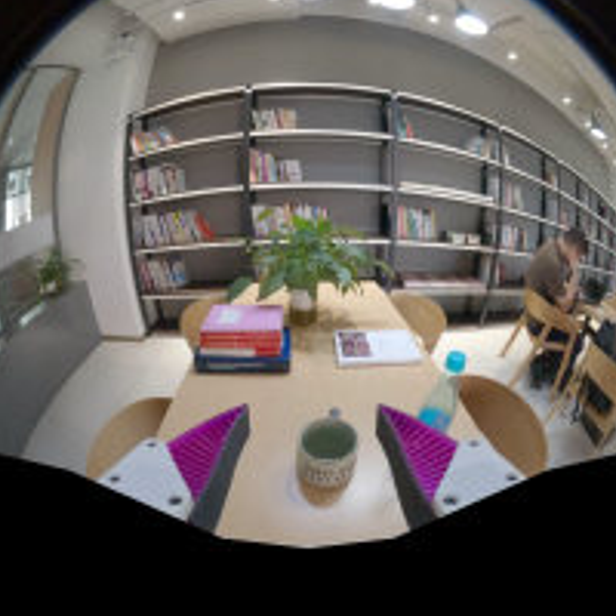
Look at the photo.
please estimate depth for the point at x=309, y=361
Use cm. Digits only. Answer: 72.1
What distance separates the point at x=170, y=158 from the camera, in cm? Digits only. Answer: 186.4
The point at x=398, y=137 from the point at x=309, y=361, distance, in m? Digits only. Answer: 1.779
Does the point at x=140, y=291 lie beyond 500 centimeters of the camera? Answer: Nope
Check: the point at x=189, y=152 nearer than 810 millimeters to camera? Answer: Nope
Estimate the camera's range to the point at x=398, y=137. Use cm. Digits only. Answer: 160.0
